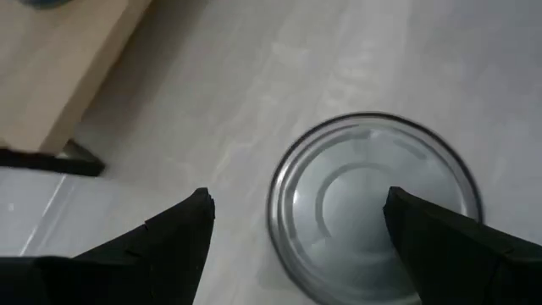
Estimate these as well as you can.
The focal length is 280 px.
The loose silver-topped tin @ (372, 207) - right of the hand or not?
Yes.
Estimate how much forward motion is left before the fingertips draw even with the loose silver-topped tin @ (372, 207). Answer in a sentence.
The approach-axis offset between the TCP and the loose silver-topped tin @ (372, 207) is 10 mm.
